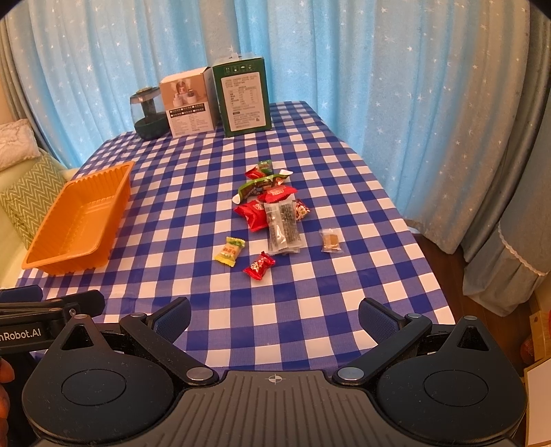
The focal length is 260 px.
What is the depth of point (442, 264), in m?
1.201
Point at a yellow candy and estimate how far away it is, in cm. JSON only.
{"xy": [228, 253], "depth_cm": 35.9}
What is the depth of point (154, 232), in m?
0.422
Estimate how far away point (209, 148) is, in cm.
61.2
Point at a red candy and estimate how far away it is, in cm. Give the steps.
Location: (258, 266)
Edges: (250, 277), (269, 255)
Size in pixels = √((269 − 250)² + (277 − 255)²) = 29 px
True size ≈ 3.7 cm
Depth = focal length × true size / size in pixels = 260 × 3.7 / 29 = 33.2 cm
